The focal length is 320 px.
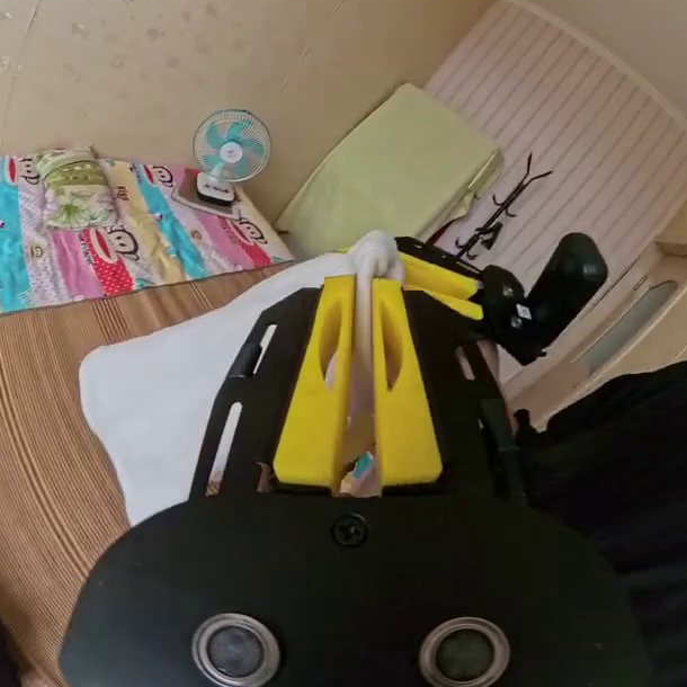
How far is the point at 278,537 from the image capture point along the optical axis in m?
0.053

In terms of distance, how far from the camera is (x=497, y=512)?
53 millimetres

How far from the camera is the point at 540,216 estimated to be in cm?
169.6

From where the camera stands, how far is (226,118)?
45.97 inches

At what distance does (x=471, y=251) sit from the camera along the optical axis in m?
1.974

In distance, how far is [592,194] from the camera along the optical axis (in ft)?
4.809

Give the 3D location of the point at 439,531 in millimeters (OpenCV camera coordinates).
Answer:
(17, 35, 52)

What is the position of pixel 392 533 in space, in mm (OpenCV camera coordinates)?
(8, 35, 53)

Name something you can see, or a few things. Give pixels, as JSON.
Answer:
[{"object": "white long sleeve", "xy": [157, 399]}]

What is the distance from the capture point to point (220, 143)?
4.053 ft

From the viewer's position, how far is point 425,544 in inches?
2.01
